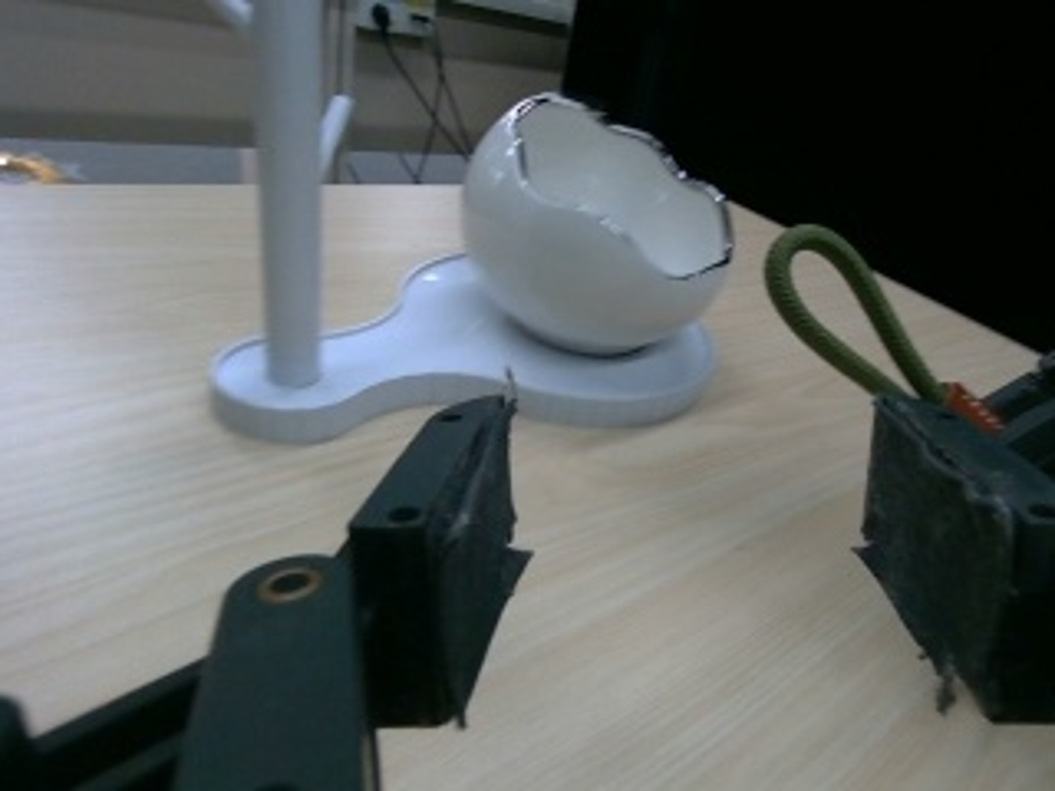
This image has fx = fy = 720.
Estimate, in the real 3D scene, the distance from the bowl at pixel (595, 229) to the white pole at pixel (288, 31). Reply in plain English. It comes to 125 mm.
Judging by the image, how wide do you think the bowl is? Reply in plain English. Around 125 mm, I'd say.
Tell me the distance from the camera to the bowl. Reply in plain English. The depth is 291 mm.
